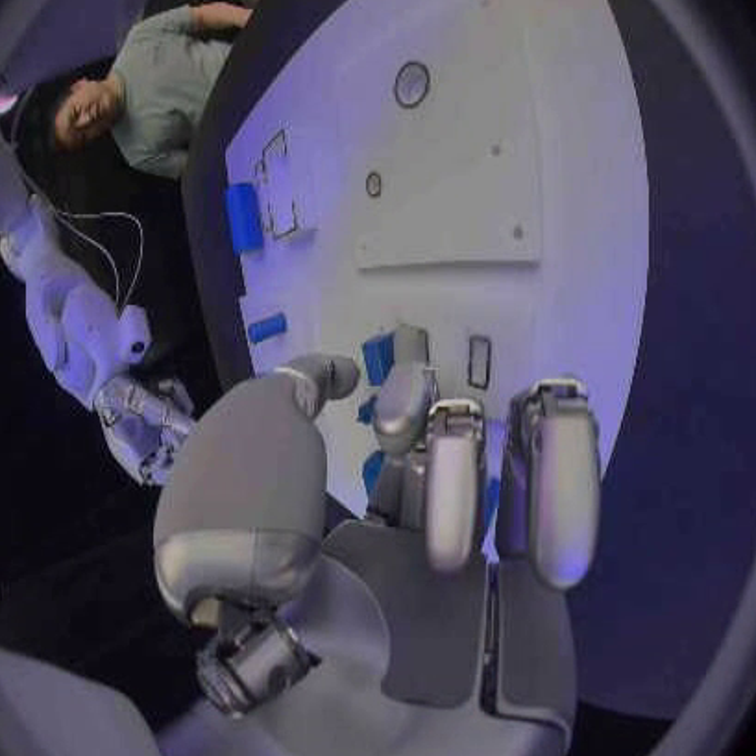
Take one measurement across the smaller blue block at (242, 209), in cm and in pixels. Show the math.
Physical size ≈ 6.0 cm
Opposite edges: (238, 183), (249, 251)
Size in pixels = √((249 - 238)² + (251 - 183)²) = 69 px
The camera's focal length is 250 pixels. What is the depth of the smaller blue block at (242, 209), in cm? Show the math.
Depth = focal length · physical size / size in pixels = 250 · 6.0 / 69 = 21.7 cm
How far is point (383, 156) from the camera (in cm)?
12.1
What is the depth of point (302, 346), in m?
0.239
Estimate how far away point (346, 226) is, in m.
0.159
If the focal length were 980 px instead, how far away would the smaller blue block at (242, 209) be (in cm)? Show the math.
Depth = focal length · physical size / size in pixels = 980 · 6.0 / 69 = 85.2 cm
